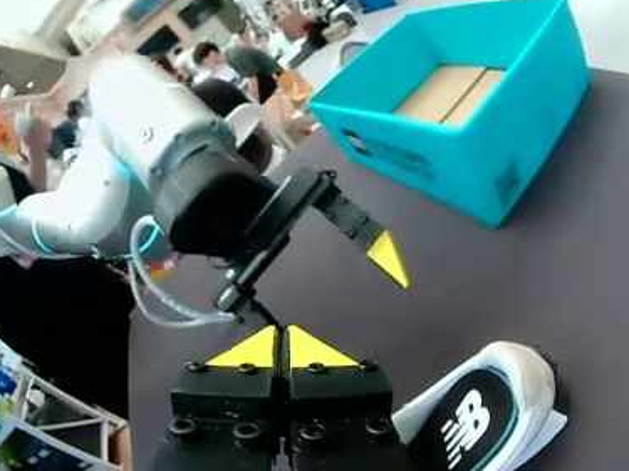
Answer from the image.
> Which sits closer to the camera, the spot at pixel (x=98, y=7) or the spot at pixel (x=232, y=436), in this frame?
It's the spot at pixel (x=232, y=436).
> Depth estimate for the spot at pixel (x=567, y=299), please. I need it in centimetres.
Roughly 26.7 cm.
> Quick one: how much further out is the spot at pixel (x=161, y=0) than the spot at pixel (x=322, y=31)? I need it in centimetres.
The spot at pixel (x=161, y=0) is farther by 100.9 cm.
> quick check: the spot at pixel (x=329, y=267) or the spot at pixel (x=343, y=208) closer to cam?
The spot at pixel (x=343, y=208) is closer to the camera.
